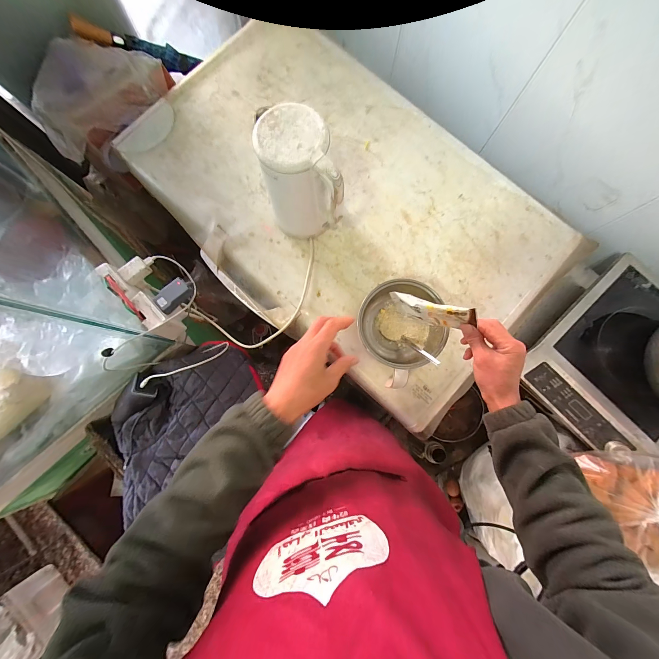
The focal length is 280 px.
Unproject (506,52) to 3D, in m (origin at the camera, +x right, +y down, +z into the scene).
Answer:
(0.418, -0.654, 0.654)

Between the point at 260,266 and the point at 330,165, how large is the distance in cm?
31.1

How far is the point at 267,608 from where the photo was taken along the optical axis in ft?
0.74

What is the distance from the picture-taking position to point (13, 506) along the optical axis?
650mm

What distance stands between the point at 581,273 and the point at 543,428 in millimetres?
658

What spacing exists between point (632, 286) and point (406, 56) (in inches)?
34.86

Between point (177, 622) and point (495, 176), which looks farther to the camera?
point (495, 176)

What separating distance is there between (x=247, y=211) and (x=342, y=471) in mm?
642

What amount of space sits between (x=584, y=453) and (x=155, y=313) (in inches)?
39.64

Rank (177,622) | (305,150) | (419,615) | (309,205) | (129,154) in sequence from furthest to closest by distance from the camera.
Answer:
(129,154), (309,205), (305,150), (177,622), (419,615)

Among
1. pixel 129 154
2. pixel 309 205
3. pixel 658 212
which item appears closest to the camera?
pixel 309 205

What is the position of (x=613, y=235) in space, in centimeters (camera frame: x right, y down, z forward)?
(75.5, -25.0, 73.7)

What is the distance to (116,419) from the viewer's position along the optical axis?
61.4 cm

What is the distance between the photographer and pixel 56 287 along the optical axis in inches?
23.33

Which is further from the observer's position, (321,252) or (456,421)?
(456,421)

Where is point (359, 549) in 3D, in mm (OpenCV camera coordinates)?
(28, 207, 261)

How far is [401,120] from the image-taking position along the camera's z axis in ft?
2.47

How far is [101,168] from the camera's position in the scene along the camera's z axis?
2.977 feet

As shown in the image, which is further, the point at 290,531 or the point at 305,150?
the point at 305,150

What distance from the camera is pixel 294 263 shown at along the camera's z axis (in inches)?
27.22

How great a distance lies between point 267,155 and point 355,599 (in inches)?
22.83

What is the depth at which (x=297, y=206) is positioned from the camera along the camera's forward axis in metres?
0.59

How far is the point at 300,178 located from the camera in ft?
1.64
